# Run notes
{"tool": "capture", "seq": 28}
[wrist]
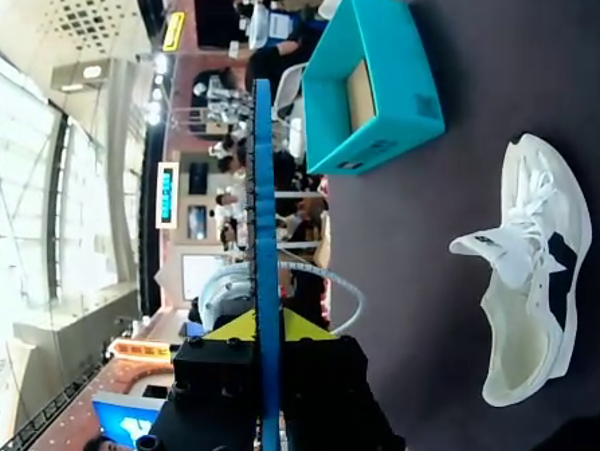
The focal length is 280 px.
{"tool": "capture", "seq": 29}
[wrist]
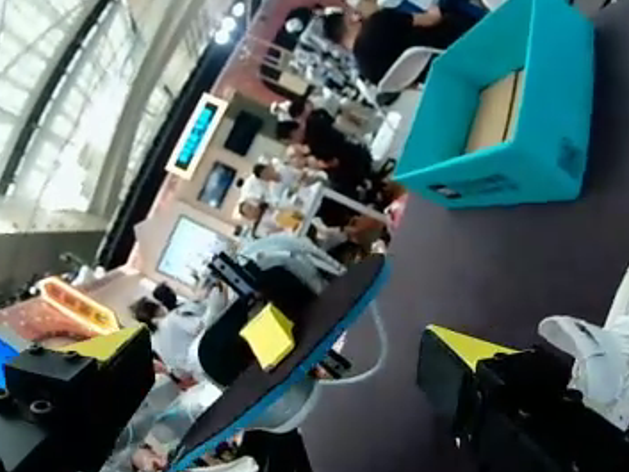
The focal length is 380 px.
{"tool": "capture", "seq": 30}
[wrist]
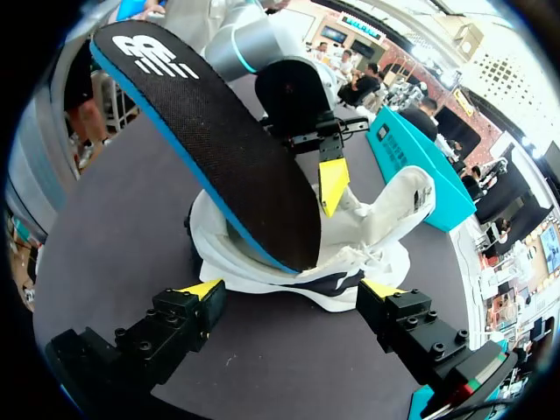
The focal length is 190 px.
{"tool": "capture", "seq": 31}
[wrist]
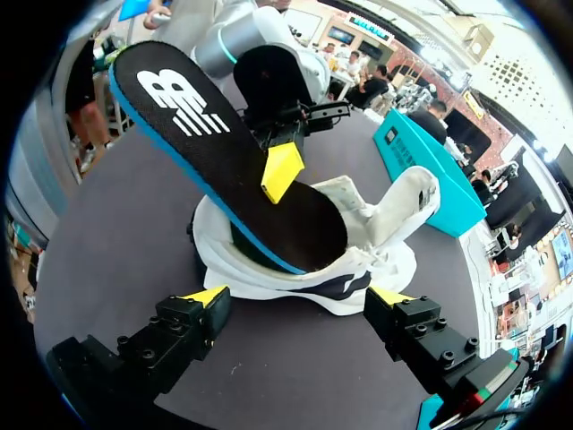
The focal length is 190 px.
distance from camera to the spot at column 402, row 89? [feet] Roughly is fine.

Roughly 11 feet from the viewpoint.

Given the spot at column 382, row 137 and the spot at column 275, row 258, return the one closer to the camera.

The nearer one is the spot at column 275, row 258.

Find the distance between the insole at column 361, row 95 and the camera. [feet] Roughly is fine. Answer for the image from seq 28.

Maybe 2 feet.

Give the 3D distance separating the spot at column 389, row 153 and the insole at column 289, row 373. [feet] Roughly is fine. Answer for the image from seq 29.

Around 9 feet, point to point.

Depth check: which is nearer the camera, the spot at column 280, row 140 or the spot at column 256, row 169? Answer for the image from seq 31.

Should be the spot at column 256, row 169.

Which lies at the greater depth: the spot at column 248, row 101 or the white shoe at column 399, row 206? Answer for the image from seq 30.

The spot at column 248, row 101 is the more distant one.

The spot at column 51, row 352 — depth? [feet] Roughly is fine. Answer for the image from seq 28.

Somewhere near 11 feet.

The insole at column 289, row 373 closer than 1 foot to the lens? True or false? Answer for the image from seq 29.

True.

